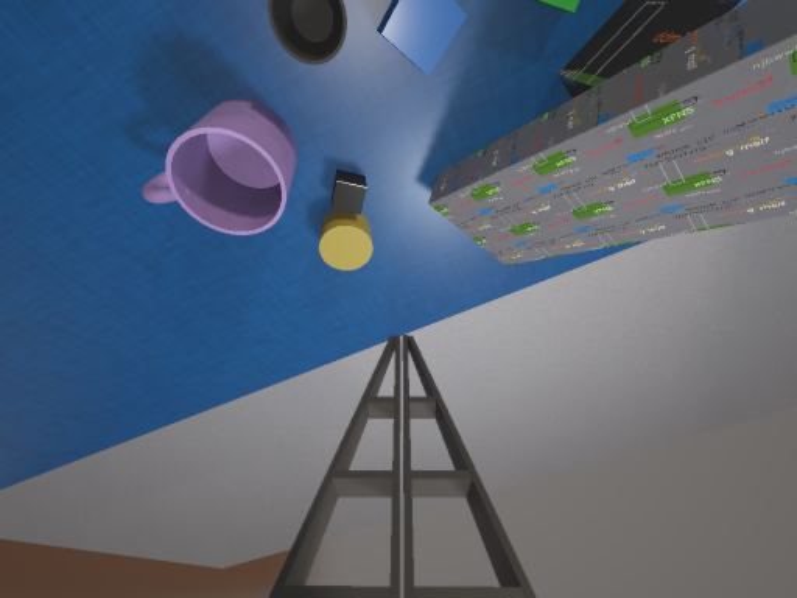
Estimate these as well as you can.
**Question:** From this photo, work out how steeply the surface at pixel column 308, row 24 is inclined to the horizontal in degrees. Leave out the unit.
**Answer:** 0

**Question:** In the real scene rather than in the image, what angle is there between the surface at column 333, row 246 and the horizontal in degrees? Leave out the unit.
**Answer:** 0

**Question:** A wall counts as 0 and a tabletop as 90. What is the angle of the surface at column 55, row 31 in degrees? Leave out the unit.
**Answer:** 90

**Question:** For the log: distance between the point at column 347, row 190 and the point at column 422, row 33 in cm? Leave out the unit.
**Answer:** 12.3

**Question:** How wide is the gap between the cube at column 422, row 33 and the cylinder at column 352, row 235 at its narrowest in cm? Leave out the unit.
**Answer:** 13.1

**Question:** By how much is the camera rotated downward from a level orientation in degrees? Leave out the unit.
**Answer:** 47

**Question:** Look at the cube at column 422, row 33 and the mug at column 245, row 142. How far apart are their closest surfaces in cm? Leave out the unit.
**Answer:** 9.7

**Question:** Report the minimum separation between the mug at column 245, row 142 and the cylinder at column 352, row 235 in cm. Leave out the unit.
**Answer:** 4.8

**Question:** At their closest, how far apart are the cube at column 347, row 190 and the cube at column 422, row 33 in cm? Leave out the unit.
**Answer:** 9.5

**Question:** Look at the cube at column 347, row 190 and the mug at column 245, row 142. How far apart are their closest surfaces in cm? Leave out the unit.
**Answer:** 3.5

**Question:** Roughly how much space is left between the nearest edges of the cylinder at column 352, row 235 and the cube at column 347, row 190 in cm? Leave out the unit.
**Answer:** 0.9

